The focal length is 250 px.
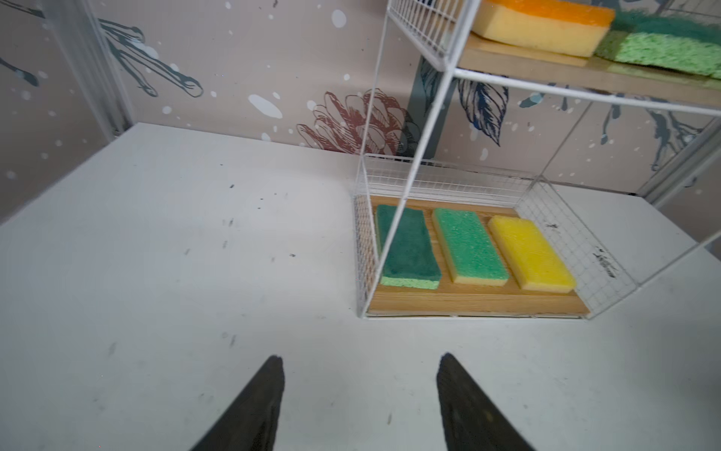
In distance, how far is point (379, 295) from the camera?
0.288m

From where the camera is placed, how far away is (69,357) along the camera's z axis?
0.701 feet

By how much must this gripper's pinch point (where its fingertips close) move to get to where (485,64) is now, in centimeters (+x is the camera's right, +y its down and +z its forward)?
(6.5, -12.4, 3.4)

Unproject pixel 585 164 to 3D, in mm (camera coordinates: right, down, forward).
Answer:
(540, -123, 602)

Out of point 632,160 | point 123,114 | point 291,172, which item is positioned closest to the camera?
point 291,172

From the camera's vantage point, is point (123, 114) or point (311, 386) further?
point (123, 114)

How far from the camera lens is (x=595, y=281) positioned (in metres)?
0.389

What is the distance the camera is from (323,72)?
0.467 m

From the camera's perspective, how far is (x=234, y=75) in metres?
0.462

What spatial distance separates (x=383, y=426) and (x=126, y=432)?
198 millimetres

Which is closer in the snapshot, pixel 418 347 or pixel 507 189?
pixel 418 347

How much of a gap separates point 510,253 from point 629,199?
49.1 centimetres

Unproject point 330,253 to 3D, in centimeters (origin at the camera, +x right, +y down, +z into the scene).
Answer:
(-3.8, 4.2, 33.7)

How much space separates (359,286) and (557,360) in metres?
0.235

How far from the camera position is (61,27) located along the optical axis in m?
0.380

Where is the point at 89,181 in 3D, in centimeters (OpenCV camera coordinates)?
(-37.6, -5.0, 35.2)

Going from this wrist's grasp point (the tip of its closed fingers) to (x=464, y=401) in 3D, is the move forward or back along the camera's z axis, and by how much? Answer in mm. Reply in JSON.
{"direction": "back", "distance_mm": 23}

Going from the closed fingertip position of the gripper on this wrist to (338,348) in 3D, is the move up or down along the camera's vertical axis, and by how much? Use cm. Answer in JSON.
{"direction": "down", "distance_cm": 7.0}

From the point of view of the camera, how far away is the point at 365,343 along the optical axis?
0.264 meters

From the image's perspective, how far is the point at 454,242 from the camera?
34.6 centimetres

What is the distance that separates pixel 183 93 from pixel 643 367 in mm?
790

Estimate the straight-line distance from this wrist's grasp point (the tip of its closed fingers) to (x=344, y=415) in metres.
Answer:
0.164

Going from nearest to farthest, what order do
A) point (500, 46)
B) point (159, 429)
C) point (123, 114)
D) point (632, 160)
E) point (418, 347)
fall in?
point (500, 46) → point (159, 429) → point (418, 347) → point (123, 114) → point (632, 160)

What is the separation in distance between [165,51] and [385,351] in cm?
56.4

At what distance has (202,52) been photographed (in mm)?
439

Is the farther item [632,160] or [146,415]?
[632,160]

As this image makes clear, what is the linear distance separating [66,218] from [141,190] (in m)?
0.079
